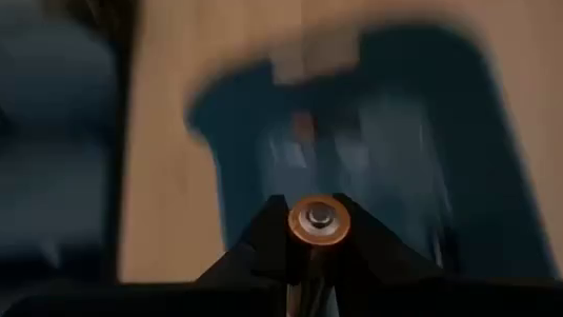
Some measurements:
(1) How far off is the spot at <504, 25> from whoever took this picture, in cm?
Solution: Close to 21.1 cm.
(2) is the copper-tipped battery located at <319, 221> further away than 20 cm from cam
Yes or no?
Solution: No.
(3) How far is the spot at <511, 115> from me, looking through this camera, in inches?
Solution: That's 8.0 in.
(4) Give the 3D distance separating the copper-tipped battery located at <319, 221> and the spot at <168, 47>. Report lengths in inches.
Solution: Looks like 9.9 in.
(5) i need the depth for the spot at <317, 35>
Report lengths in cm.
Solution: About 24.5 cm from the camera.
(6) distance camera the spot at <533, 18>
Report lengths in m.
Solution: Close to 0.207 m.
